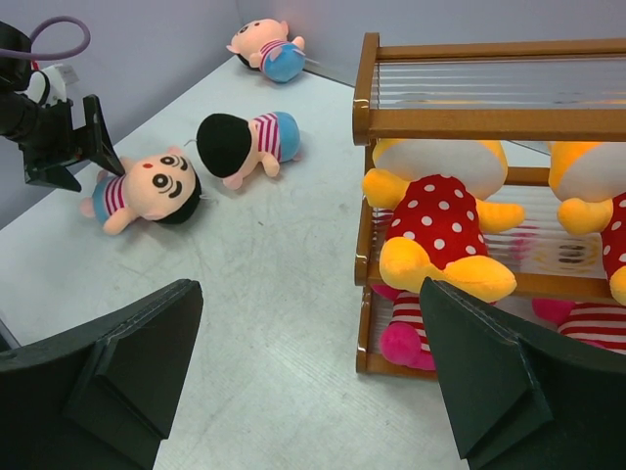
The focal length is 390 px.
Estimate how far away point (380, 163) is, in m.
0.334
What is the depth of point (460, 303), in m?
0.110
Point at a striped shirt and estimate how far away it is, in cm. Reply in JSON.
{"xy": [268, 121], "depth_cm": 62.0}
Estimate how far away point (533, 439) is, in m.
0.074
